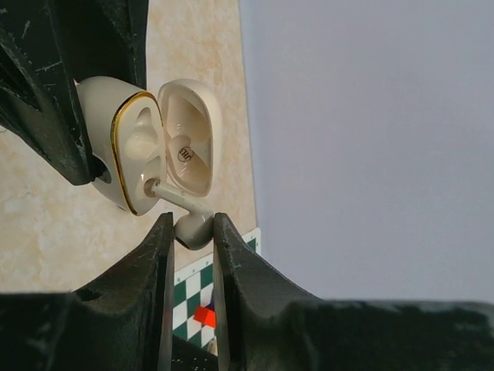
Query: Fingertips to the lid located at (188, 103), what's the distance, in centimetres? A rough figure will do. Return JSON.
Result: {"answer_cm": 5}
